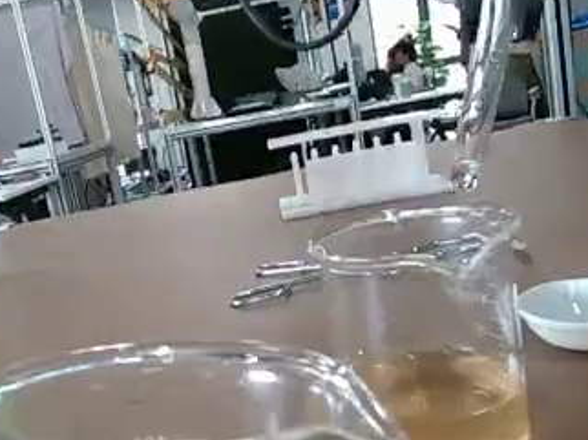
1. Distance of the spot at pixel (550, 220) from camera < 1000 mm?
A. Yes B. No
A.
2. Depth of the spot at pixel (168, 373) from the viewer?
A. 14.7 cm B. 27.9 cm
A.
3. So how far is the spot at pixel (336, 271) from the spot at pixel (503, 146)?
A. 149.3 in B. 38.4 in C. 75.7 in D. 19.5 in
B.
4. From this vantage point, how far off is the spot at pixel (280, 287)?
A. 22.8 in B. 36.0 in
A.
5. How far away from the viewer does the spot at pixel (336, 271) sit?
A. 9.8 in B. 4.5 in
A.
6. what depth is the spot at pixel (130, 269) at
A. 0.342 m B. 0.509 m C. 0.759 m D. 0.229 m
C.
